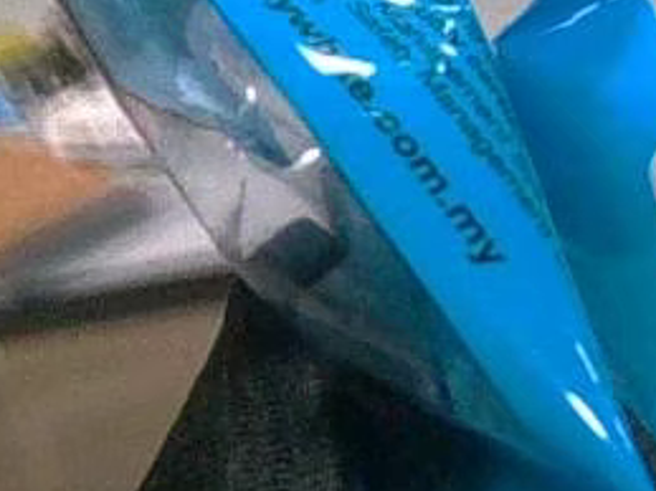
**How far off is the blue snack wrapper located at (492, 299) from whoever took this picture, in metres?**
It's about 0.062 metres away.

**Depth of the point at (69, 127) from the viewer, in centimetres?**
I'd say 49.2 centimetres.

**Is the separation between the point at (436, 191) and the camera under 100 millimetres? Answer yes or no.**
Yes

